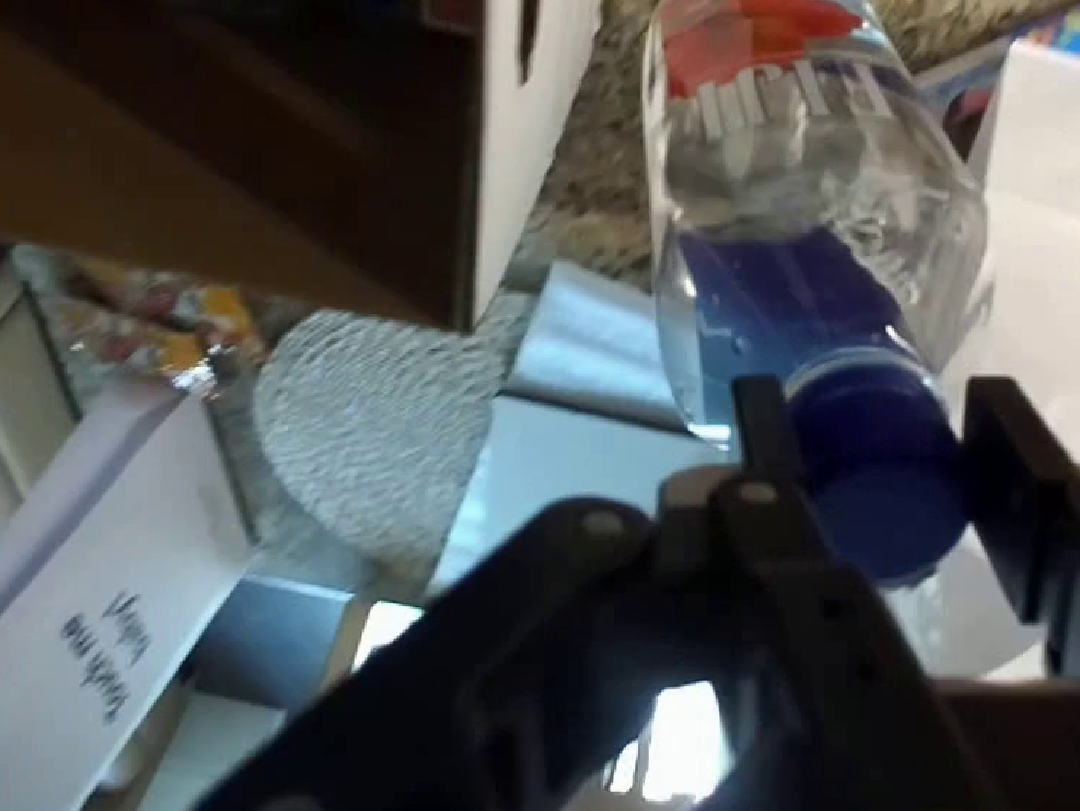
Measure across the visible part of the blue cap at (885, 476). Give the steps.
Actual span ≈ 3.6 cm
Edge pixels: (857, 367), (912, 581)
Span in the image = sqrt((912 - 857)^2 + (581 - 367)^2) = 221 px
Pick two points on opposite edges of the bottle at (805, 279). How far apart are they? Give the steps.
Actual span ≈ 6.9 cm
Edge pixels: (656, 288), (981, 269)
Span in the image = sqrt((981 - 656)^2 + (288 - 269)^2) = 326 px
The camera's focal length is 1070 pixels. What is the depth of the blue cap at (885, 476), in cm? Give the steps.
Distance = focal length * actual span / span in the image = 1070 * 3.6 / 221 = 17.4 cm
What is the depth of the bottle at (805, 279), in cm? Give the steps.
Distance = focal length * actual span / span in the image = 1070 * 6.9 / 326 = 22.6 cm
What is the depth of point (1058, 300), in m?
0.466
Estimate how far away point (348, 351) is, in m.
0.888
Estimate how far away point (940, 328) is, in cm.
21.6
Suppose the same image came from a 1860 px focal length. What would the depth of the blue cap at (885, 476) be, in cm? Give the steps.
Distance = focal length * actual span / span in the image = 1860 * 3.6 / 221 = 30.3 cm
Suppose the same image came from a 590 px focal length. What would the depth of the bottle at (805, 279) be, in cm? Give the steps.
Distance = focal length * actual span / span in the image = 590 * 6.9 / 326 = 12.5 cm
